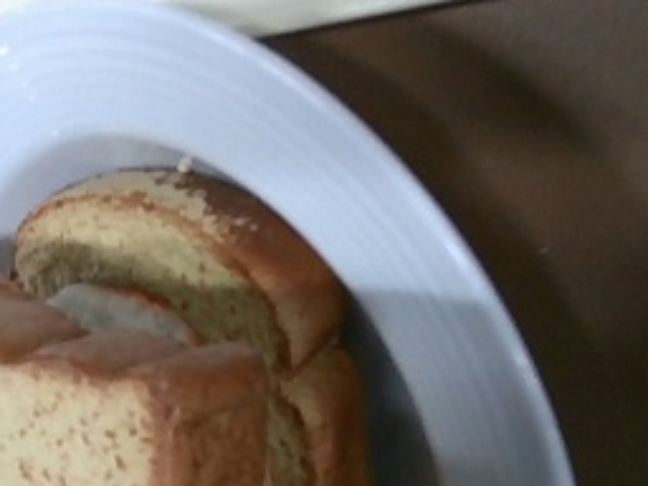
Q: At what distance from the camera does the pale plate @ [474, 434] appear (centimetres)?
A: 17.6 cm
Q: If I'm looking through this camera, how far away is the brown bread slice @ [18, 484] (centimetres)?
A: 16.4 cm
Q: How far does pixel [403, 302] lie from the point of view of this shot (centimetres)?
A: 17.6 cm
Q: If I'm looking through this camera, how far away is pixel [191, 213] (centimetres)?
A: 20.2 cm
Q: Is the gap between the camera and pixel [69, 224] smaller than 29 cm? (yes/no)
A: yes
